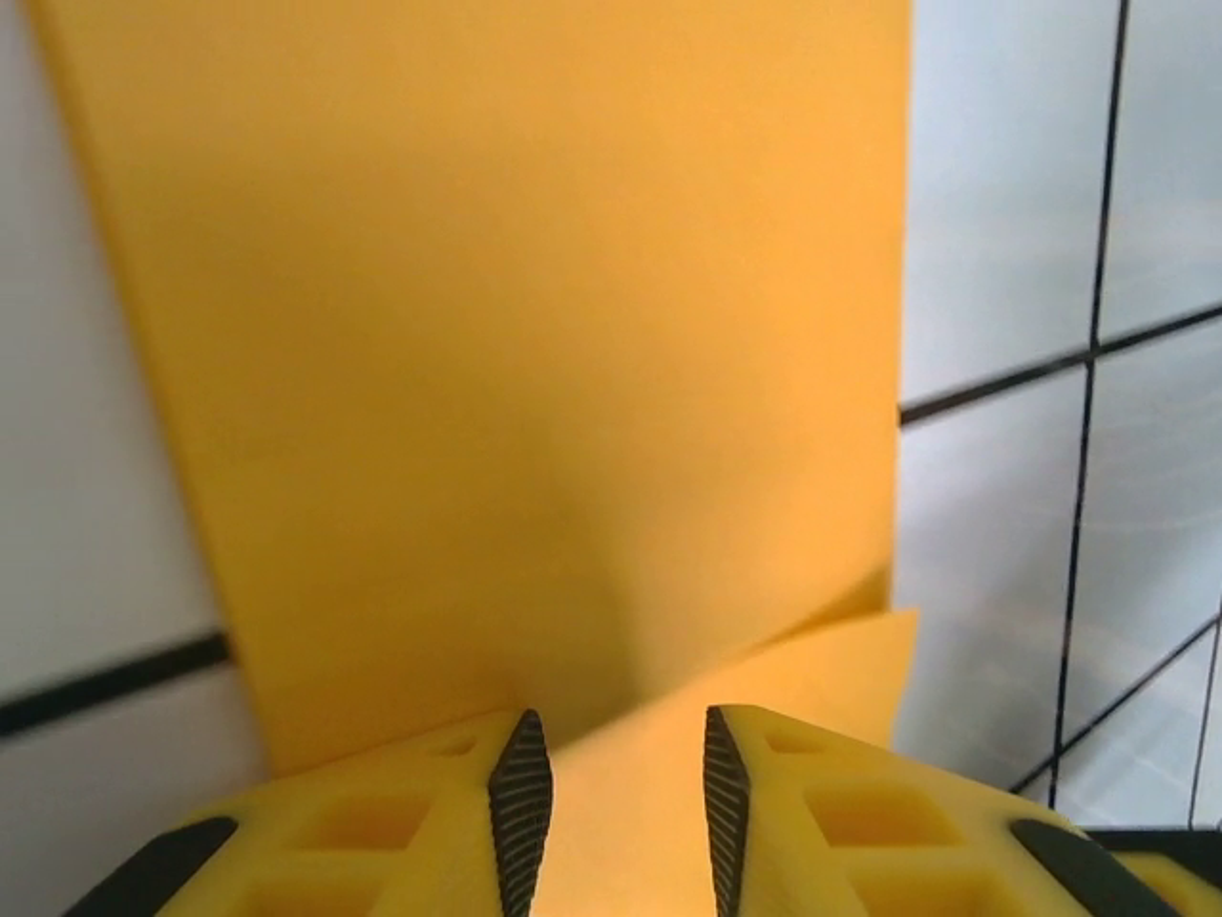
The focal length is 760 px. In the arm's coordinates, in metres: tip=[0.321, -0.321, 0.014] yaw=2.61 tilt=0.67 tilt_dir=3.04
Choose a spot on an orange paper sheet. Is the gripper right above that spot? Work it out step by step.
Orange paper sheet: at (510, 295)
Where the gripper would land: (593, 718)
Offset right in the image ≈ -0.010 m
Offset up in the image ≈ 0.053 m
Image right, in the arm's axes = (cos(yaw), sin(yaw)) = (cos(2.61), sin(2.61)) = (-0.862, 0.507)
Image up, in the arm's axes = (-sin(yaw), cos(yaw)) = (-0.507, -0.862)
Move = offset right × image right + offset up × image up = -0.010 × (-0.862, 0.507) + 0.053 × (-0.507, -0.862) = (-0.018, -0.051) m
New position = tip + move = (0.321, -0.321) + (-0.018, -0.051) = (0.303, -0.372) m
Length of the move = √((-0.018)² + (-0.051)²) = 0.054 m
Lined up (within 0.02 m)? 0.054 ≥ 0.02, so no
